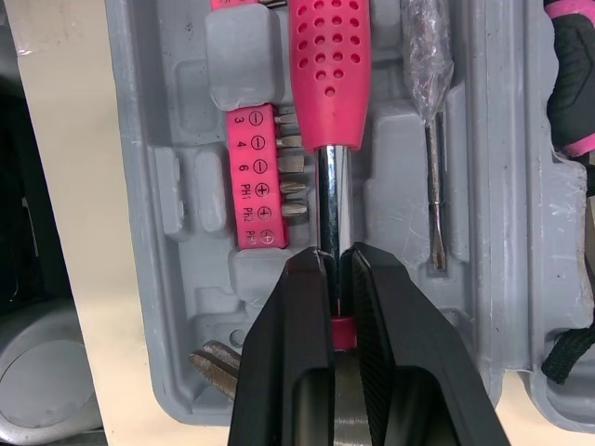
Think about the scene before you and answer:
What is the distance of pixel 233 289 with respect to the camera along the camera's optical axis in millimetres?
129

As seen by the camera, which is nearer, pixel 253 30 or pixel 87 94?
pixel 253 30

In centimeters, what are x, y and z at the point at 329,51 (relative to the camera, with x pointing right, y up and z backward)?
(0.9, 4.6, -9.4)

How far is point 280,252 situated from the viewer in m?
0.12

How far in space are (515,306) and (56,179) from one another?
181 millimetres

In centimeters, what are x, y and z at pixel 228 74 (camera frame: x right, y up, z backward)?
(-2.2, 4.9, -11.5)

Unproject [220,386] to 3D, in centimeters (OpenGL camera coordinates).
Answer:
(-2.3, -4.9, -10.9)

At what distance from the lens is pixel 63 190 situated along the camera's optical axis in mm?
152

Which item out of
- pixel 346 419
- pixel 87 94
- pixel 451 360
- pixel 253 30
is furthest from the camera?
pixel 87 94

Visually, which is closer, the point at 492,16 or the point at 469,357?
the point at 469,357

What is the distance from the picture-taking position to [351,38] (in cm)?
9.6

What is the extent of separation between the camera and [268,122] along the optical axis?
0.384 feet

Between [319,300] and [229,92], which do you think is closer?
[319,300]

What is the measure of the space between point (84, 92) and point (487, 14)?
14.8 centimetres

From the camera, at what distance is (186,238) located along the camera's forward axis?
0.423ft

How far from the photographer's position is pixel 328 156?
97 millimetres

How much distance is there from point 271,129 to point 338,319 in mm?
63

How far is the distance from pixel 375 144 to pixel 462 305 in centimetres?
6.2

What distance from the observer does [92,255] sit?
0.497 feet

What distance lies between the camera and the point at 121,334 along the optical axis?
15.4 centimetres

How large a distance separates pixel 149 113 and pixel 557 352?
0.15m

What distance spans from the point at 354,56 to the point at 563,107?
0.216ft

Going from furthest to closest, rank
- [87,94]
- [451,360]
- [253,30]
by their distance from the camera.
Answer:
[87,94]
[253,30]
[451,360]
